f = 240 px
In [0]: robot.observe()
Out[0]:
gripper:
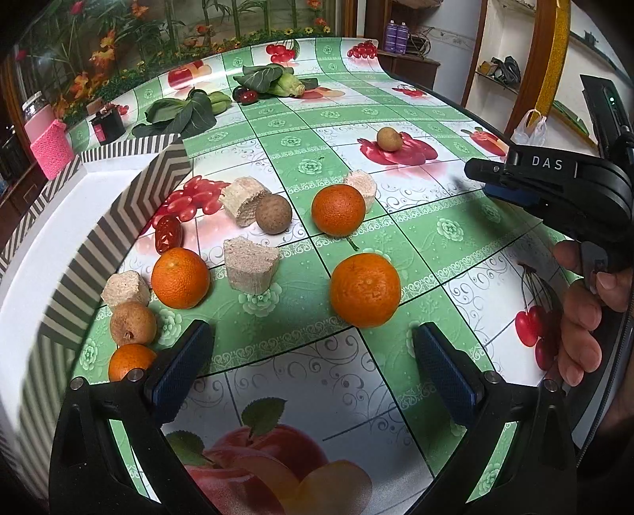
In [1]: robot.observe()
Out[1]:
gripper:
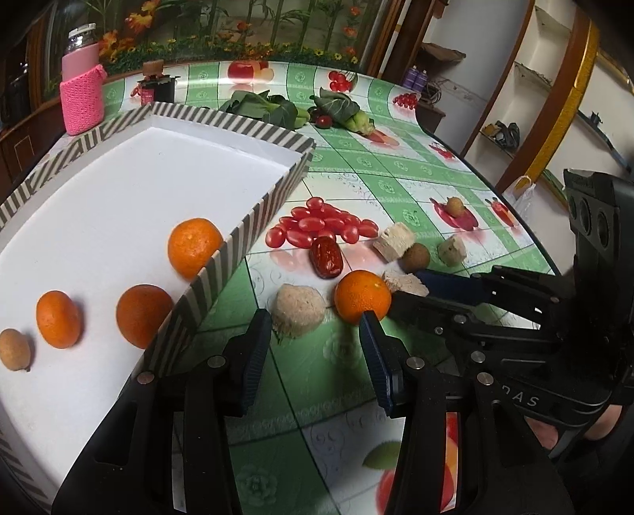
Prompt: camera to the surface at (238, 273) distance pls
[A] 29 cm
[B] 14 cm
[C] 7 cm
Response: B

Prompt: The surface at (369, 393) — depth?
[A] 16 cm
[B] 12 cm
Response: B

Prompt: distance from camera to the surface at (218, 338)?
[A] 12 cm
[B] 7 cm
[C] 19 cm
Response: A

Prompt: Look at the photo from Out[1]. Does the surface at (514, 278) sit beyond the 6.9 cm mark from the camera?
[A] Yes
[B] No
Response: A

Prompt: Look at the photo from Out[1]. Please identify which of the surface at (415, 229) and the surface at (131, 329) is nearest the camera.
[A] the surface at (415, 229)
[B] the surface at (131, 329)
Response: B

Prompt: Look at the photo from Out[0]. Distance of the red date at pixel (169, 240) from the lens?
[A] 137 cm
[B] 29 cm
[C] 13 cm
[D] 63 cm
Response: C

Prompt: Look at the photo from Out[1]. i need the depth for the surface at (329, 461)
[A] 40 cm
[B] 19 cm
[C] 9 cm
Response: C

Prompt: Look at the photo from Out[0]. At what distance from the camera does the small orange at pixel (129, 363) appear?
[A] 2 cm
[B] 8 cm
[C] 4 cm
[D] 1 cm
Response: B

